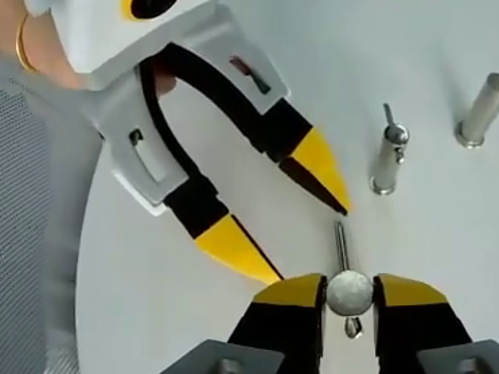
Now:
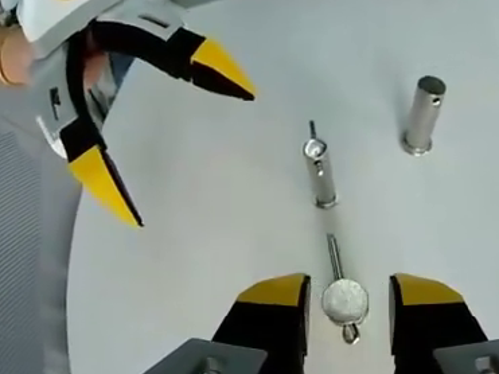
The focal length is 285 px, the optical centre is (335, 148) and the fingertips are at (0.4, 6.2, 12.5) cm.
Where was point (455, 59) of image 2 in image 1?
[494, 56]
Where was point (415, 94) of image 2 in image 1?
[482, 89]
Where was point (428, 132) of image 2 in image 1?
[484, 127]
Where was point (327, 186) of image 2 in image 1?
[393, 173]
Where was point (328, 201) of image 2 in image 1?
[387, 187]
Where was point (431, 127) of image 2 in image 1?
[488, 122]
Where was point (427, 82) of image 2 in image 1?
[494, 79]
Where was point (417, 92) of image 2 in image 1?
[484, 87]
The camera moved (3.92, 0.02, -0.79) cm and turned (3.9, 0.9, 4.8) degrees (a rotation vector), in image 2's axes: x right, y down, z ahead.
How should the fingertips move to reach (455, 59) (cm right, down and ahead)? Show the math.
Same point in image 1: (494, 56)
Lens distortion: too large to triangulate
Estimated depth ≈ 29.0 cm
Right of the camera ≈ 13.5 cm
Down from the camera ≈ -10.0 cm
From the fingertips = (right, down, depth) - fingertips = (13.5, -10.0, 29.0) - (0.4, 6.2, 12.5) = (13.1, -16.2, 16.5) cm
Between the fingers? no
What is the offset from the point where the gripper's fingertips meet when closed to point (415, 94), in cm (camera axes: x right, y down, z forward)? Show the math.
Same point in image 1: (482, 89)
Lens distortion: too large to triangulate
Estimated depth ≈ 18.6 cm
Right of the camera ≈ 5.5 cm
Down from the camera ≈ -3.6 cm
From the fingertips = (right, down, depth) - fingertips = (5.5, -3.6, 18.6) - (0.4, 6.2, 12.5) = (5.1, -9.8, 6.1) cm
Between the fingers? no
